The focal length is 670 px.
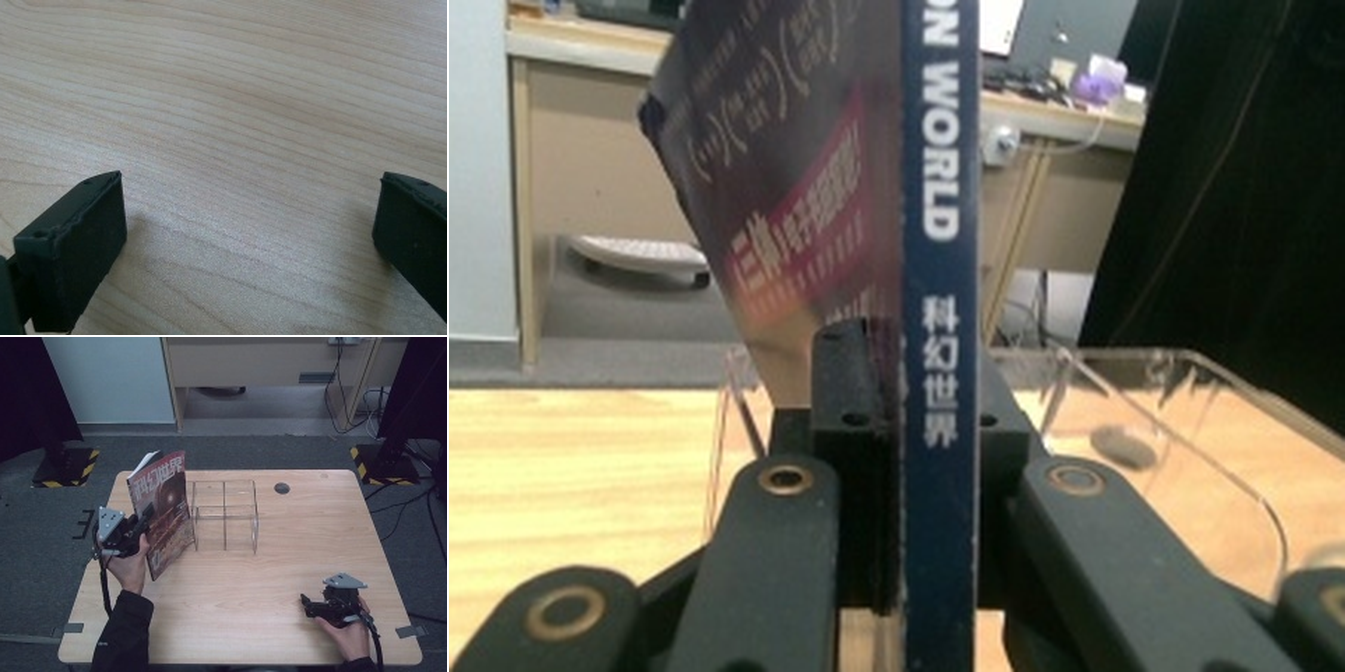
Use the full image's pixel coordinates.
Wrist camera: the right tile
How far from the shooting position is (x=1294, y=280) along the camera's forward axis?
1588 mm

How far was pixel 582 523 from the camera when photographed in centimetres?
33.0

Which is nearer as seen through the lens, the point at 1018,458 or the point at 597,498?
the point at 1018,458

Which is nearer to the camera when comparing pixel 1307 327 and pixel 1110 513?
pixel 1110 513

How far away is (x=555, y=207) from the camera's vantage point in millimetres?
1332

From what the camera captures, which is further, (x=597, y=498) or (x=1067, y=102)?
(x=1067, y=102)

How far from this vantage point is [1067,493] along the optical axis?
0.244ft

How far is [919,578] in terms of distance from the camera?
6.7 centimetres

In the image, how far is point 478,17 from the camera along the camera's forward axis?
1106 millimetres

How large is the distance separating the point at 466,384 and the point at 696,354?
1.729ft

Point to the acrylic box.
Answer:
[1153, 416]

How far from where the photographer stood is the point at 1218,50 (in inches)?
58.26

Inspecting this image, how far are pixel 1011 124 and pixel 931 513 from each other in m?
1.648

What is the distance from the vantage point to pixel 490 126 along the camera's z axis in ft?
3.918

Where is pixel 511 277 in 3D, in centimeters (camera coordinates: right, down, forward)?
(-82.1, -12.4, 133.6)

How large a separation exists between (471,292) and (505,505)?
4.026 feet

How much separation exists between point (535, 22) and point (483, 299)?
574 mm

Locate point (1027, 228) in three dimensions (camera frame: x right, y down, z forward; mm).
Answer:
(334, -281, 1792)
